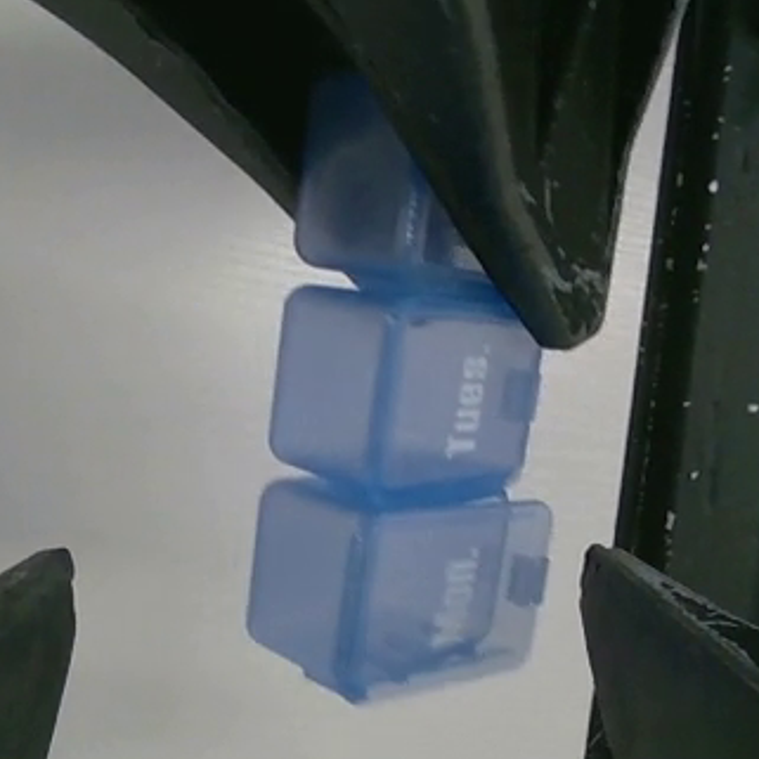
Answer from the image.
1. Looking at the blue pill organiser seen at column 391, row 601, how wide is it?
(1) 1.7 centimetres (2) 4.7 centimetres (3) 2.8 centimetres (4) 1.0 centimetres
3
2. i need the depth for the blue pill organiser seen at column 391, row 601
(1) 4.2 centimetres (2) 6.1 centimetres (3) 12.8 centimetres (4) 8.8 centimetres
3
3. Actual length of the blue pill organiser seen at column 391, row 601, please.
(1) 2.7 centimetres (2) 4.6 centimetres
2
